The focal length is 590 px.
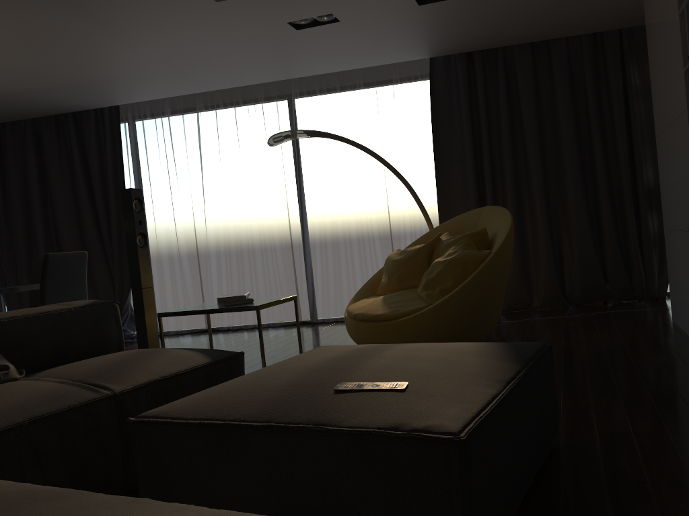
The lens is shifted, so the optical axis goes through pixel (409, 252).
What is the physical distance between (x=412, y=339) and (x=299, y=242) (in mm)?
3213

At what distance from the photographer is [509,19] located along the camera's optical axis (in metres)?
4.76

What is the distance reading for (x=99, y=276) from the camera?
6589 millimetres

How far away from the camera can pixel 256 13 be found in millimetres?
4154

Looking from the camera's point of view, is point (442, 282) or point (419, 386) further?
point (442, 282)

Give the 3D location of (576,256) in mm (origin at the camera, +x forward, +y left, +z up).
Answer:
(5616, -1588, -40)

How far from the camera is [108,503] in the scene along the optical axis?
108 cm

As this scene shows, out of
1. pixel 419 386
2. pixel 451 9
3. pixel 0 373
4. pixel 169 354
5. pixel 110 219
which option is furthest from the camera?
pixel 110 219

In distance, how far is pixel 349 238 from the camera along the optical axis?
20.5 ft

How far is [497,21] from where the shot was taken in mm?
4795

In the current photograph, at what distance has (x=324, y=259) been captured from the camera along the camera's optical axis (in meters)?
6.32

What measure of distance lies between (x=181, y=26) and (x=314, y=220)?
253 cm

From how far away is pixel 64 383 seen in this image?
84.3 inches

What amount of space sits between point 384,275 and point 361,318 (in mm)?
787

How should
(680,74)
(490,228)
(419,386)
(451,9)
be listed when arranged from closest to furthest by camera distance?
1. (419,386)
2. (680,74)
3. (490,228)
4. (451,9)

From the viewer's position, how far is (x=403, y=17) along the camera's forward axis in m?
4.50

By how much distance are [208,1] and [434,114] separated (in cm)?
244

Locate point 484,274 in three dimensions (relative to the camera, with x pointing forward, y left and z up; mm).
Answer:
(3470, -441, -131)

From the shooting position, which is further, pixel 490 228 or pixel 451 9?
pixel 451 9

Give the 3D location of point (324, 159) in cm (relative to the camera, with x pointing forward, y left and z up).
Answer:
(631, 90, 99)

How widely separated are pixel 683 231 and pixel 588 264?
6.15 feet

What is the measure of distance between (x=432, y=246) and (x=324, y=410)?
279 centimetres

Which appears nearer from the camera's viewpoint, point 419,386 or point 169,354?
point 419,386
